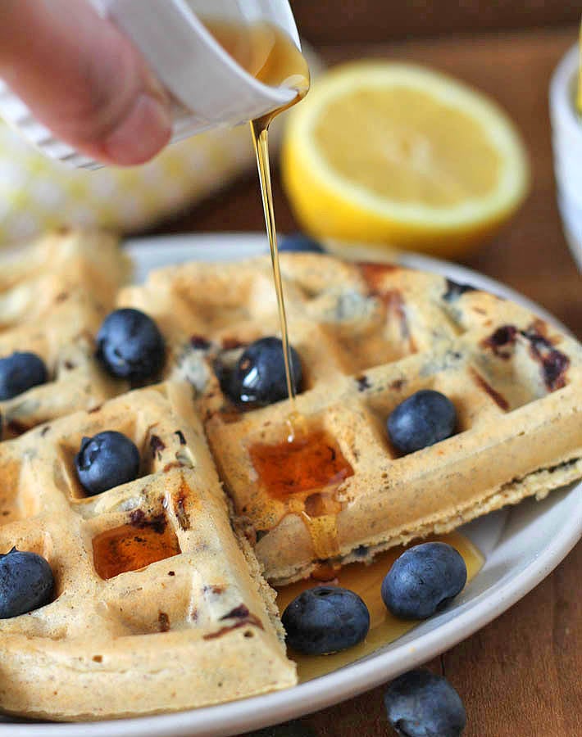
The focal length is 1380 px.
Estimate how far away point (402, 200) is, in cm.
34.2
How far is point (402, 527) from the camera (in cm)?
24.7
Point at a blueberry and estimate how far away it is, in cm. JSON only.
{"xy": [325, 621], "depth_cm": 22.8}
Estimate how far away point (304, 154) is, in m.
0.348
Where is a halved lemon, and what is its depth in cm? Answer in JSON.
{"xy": [402, 160], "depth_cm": 35.4}
